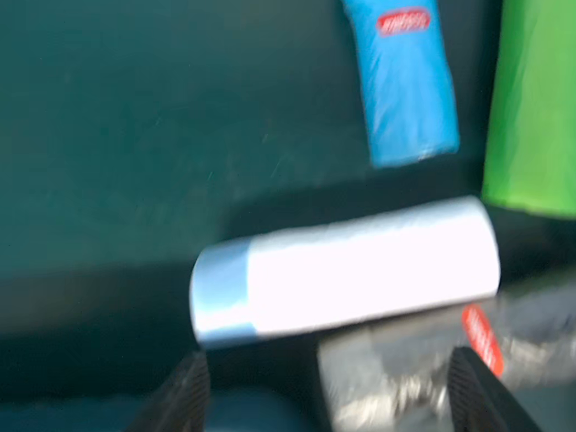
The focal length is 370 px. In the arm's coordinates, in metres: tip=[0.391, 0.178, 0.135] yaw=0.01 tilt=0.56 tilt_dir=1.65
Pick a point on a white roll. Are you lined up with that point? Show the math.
White roll: pixel (295, 280)
Where the gripper would land: (329, 301)
Offset right in the picture ≈ -0.017 m
Offset up in the picture ≈ 0.010 m
Picture right, in the arm's axes = (cos(yaw), sin(yaw)) = (cos(0.01), sin(0.01)) = (1.000, 0.010)
Picture up, in the arm's axes = (-sin(yaw), cos(yaw)) = (-0.010, 1.000)
Move = offset right · picture right + offset up · picture up = -0.017 · (1.000, 0.010) + 0.010 · (-0.010, 1.000) = (-0.017, 0.010) m
New position = tip + move = (0.391, 0.178) + (-0.017, 0.010) = (0.374, 0.188) m
Distance to move = √((-0.017)² + 0.010²) = 0.01972 m
Lined up (within 0.02 m)? 0.01972 < 0.02, so yes
